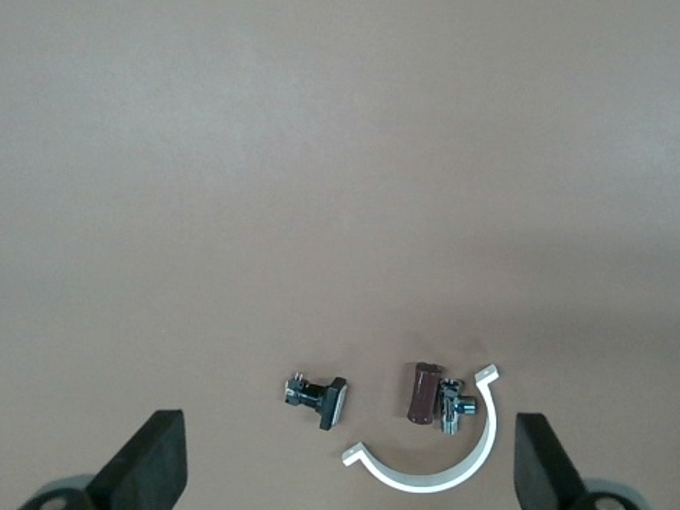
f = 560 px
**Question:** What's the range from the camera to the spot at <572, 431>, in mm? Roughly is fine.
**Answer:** 621

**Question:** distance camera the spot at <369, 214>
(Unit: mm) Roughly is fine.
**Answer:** 608

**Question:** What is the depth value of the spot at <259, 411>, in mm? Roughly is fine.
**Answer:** 653

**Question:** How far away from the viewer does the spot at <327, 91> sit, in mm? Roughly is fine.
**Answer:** 592

